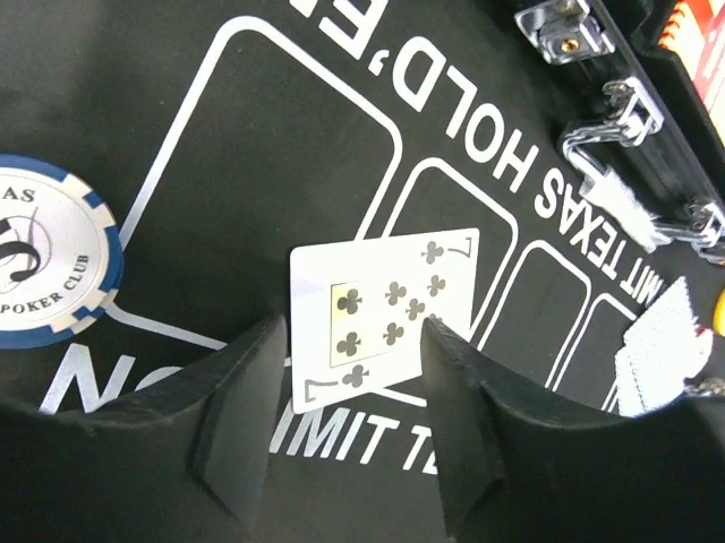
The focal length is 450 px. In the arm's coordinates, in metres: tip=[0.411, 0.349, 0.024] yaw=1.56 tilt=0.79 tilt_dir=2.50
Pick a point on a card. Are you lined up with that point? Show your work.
Card: pixel (366, 294)
Spot straight below the gripper: (331, 313)
Offset right in the image ≈ 0.015 m
Offset up in the image ≈ 0.004 m
Image right, in the arm's axes = (cos(yaw), sin(yaw)) = (cos(1.56), sin(1.56)) = (0.011, 1.000)
Image up, in the arm's axes = (-sin(yaw), cos(yaw)) = (-1.000, 0.011)
Move = offset right · image right + offset up · image up = 0.015 · (0.011, 1.000) + 0.004 · (-1.000, 0.011) = (-0.004, 0.015) m
New position = tip + move = (0.411, 0.349) + (-0.004, 0.015) = (0.407, 0.364) m
Length of the move = √((-0.004)² + 0.015²) = 0.016 m
Lined up (within 0.02 m)? 0.016 < 0.02, so yes
